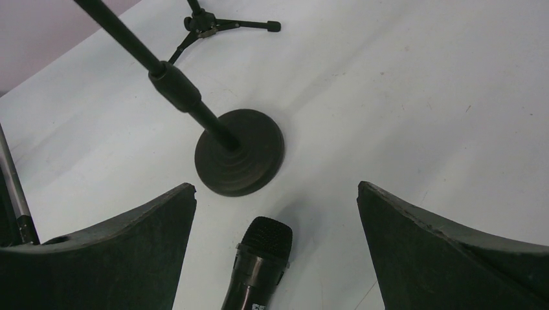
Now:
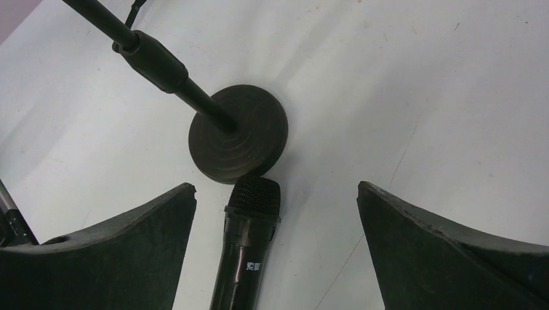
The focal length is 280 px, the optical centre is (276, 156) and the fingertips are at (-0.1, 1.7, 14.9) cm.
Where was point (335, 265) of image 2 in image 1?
out of view
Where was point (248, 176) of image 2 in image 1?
[265, 218]
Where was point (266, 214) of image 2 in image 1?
[277, 257]
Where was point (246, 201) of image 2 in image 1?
[260, 242]
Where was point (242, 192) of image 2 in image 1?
[257, 232]
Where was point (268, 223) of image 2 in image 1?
[277, 267]
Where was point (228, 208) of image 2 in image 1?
[241, 246]
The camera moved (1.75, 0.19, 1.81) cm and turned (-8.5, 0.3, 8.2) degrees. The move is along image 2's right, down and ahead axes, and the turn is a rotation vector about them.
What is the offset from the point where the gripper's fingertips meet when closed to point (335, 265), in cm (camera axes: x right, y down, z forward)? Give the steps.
In image 1: out of view, so can't triangulate
Estimated depth ≈ 23.6 cm
Right of the camera = (x - centre x) × depth / focal length = (335 - 276) × 23.6 / 280 = 5.0 cm
Down from the camera = (y - centre y) × depth / focal length = (265 - 156) × 23.6 / 280 = 9.2 cm
From the fingertips = (right, down, depth) - fingertips = (5.0, 9.2, 23.6) - (-0.1, 1.7, 14.9) = (5.1, 7.5, 8.7) cm
Between the fingers? no
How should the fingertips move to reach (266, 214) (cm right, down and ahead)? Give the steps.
In image 1: (277, 257)
Lens distortion: small
Without the rotation = (277, 257) rotated by (8.5, -0.3, -8.2) degrees = (286, 211)
Parallax in x = 286 - 266 = 20 px
Pixels from centre = 286 - 276 = 10 px
Depth = (focal length × move right - pixels from centre × move ahead) / parallax = (280 × 1.75 - 10 × 1.81) / 20 = (490 - 18.1) / 20 = 471.9 / 20 = 23.6 cm
Right of the camera = (x - centre x) × depth / focal length = (266 - 276) × 23.6 / 280 = -0.8 cm
Down from the camera = (y - centre y) × depth / focal length = (214 - 156) × 23.6 / 280 = 4.9 cm
From the fingertips = (right, down, depth) - fingertips = (-0.8, 4.9, 23.6) - (-0.1, 1.7, 14.9) = (-0.7, 3.2, 8.7) cm
Between the fingers? no
